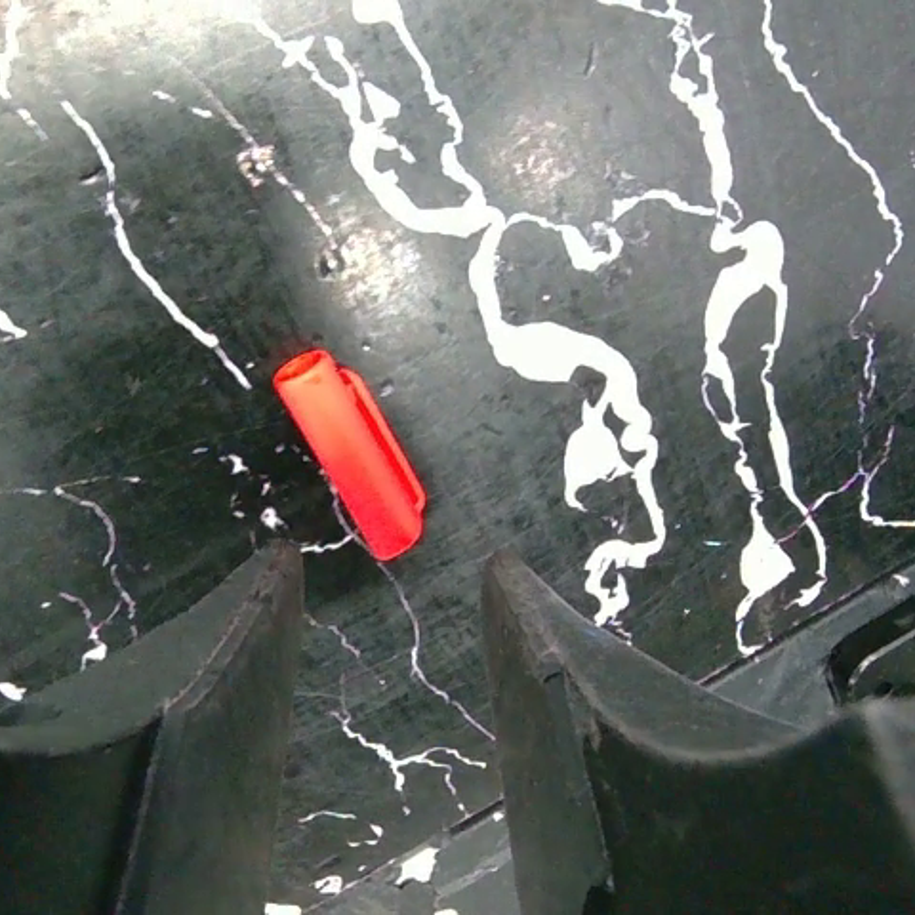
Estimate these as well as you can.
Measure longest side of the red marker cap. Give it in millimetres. 43 mm
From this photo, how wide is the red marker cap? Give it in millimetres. 15 mm
